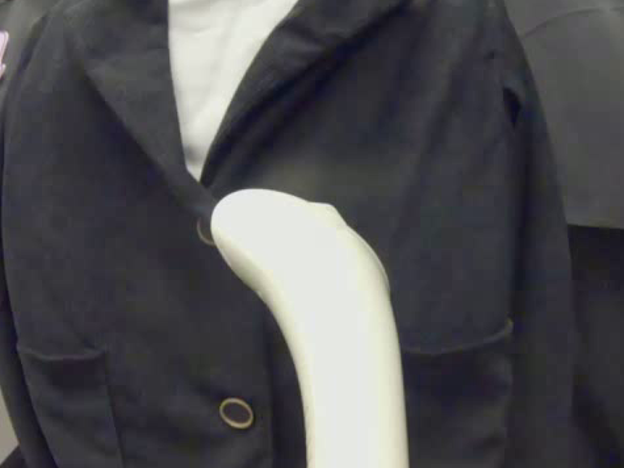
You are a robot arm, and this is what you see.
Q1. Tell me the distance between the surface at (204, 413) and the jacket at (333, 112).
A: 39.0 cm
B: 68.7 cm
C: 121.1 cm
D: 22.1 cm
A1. D: 22.1 cm

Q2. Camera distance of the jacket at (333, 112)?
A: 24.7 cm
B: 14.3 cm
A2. A: 24.7 cm

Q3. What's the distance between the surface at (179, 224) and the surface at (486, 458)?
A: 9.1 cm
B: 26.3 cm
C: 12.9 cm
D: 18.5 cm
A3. B: 26.3 cm

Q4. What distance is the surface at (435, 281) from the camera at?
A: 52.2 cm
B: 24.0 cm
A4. B: 24.0 cm

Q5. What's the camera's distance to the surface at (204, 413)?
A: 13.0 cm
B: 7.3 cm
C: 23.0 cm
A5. C: 23.0 cm

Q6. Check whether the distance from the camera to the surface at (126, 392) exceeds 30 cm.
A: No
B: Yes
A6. A: No

